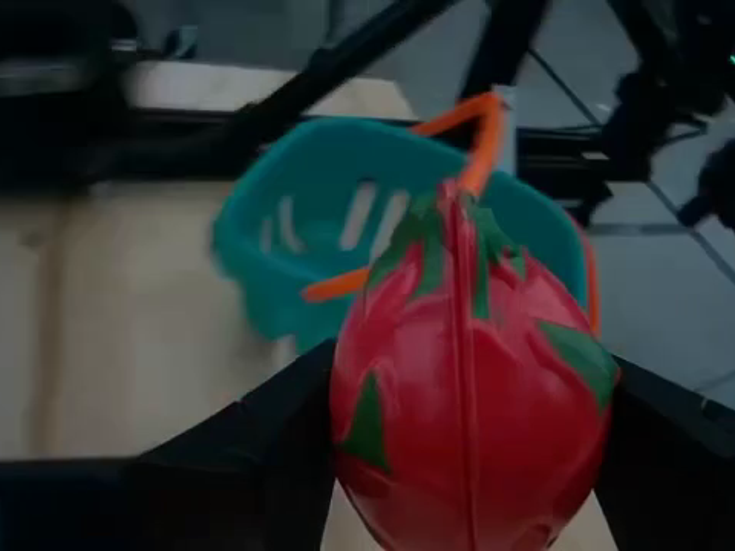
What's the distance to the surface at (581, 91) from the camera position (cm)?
Approx. 267 cm
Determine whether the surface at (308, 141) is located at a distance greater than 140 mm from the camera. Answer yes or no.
Yes
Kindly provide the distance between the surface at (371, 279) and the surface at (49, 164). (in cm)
Approx. 37 cm
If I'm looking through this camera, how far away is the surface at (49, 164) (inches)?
Approx. 15 in
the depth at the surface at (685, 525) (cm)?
Approx. 6 cm
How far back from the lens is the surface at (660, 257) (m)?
Approx. 1.89 m
